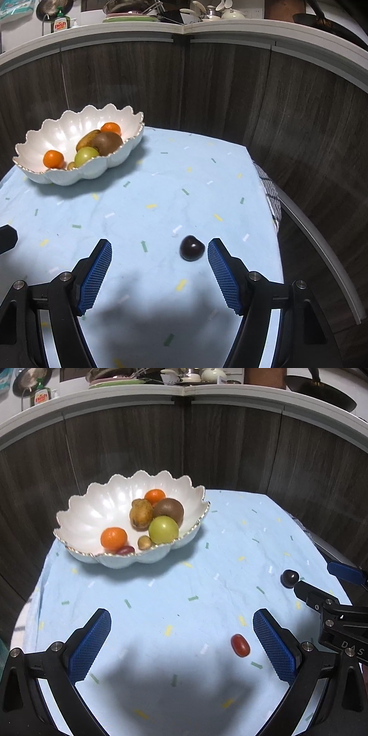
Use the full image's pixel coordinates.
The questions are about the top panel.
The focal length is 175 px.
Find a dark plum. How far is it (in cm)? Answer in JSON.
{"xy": [191, 247], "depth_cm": 18.4}
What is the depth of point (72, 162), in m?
0.286
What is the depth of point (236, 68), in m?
0.335
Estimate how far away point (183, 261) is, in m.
0.193
